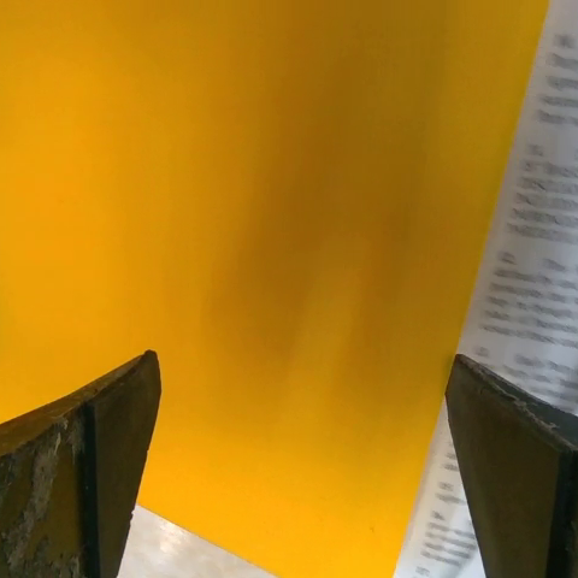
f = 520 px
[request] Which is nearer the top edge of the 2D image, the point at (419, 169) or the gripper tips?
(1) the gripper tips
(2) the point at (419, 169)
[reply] 2
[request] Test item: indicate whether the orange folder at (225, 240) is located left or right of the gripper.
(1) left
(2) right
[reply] 1
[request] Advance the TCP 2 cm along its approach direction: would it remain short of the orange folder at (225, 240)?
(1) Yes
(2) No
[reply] 1
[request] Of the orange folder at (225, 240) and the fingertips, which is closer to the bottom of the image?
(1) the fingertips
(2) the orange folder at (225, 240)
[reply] 1
